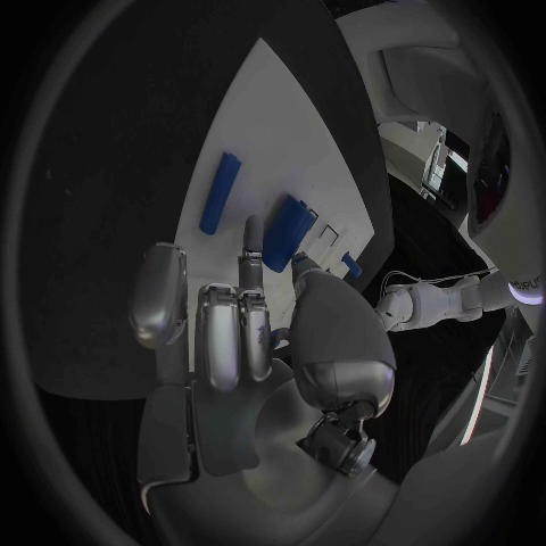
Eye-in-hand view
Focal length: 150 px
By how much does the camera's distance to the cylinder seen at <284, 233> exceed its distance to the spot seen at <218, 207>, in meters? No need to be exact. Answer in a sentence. In this image, the cylinder seen at <284, 233> is behind the spot seen at <218, 207> by roughly 0.04 metres.
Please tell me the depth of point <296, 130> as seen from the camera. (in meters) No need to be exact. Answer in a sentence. Point <296, 130> has a depth from the camera of 0.11 metres.
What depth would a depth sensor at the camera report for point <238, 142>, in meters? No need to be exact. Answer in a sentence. Looking through the camera, point <238, 142> is about 0.10 metres away.
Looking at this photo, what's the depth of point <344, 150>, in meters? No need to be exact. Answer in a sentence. In this image, the depth of point <344, 150> is roughly 0.15 metres.
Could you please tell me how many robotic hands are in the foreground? Just one
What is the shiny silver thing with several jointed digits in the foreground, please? A robotic hand
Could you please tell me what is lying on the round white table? The white surface is not round; it comes to a point at the top.
